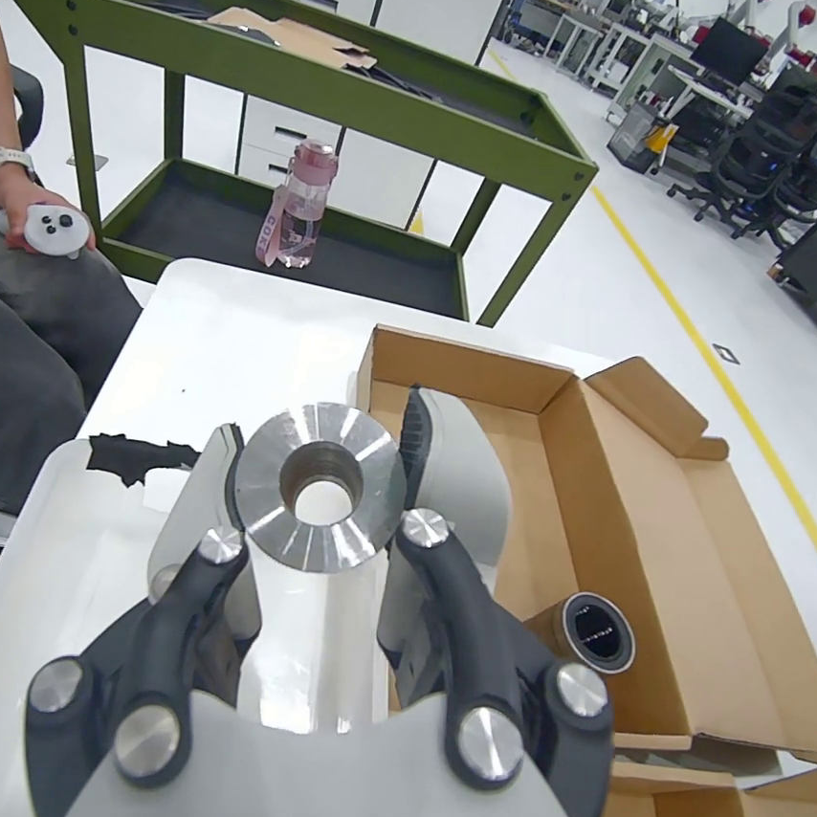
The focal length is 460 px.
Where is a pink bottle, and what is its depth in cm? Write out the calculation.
Pixel: (297, 210)
Endpoints: (280, 263), (314, 140)
Span in pixels = √((314 − 280)² + (263 − 140)²) = 128 px
True span ≈ 22.7 cm
Distance from the camera = focal length × true span / span in pixels = 460 × 22.7 / 128 = 81.6 cm
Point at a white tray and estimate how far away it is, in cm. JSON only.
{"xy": [58, 554], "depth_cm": 31.1}
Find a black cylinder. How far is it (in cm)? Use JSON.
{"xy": [595, 629], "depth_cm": 30.0}
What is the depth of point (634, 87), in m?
4.08
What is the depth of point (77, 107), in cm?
56.6
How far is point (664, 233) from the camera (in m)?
2.73
